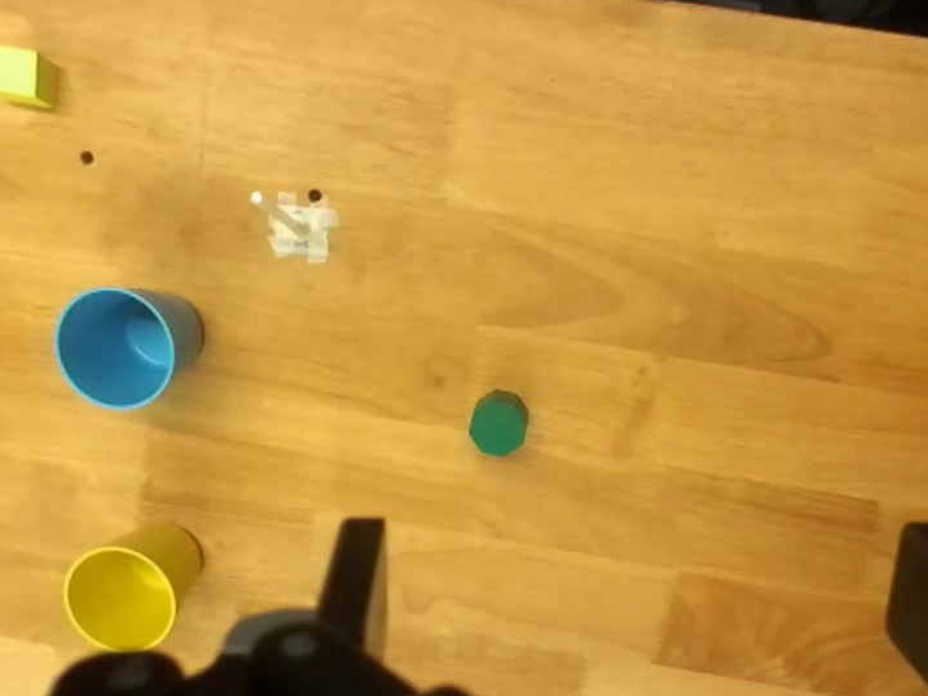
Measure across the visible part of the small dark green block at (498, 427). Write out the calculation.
Real size ≈ 4.5 cm
Edges: (493, 456), (505, 391)
Size in pixels = sqrt((505 - 493)^2 + (456 - 391)^2) = 66 px
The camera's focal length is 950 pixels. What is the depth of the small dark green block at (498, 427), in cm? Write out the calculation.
Distance = focal length * real size / size in pixels = 950 * 4.5 / 66 = 64.8 cm
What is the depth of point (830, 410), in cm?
65.5
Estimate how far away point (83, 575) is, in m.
0.663
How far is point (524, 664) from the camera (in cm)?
72.2
